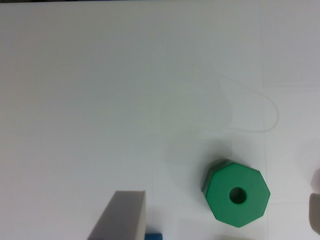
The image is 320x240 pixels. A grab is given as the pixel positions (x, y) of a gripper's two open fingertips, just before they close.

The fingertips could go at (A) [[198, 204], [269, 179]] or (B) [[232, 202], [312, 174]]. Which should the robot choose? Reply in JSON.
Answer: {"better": "A", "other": "finger_hits_object"}

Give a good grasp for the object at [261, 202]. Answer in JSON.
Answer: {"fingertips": [[203, 217], [261, 161]]}

